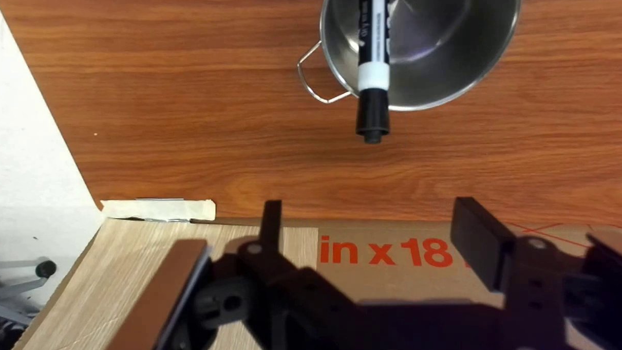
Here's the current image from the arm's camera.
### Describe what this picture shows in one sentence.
A black gripper is seen above a wood-grain surface, with a black and white marker lying across a metal pot and a piece of cardboard with red printing nearby.

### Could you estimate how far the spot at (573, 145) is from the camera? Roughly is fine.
Approx. 29 cm.

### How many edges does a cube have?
Twelve

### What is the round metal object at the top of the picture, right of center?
A metal pot

